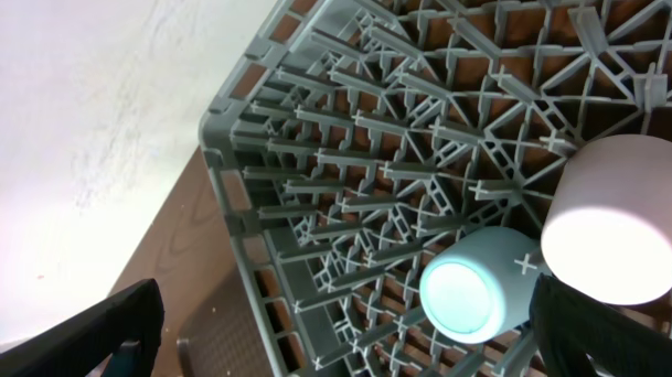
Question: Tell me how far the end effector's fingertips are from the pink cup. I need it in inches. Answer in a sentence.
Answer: Distance from the claw tips to the pink cup is estimated at 5.8 inches.

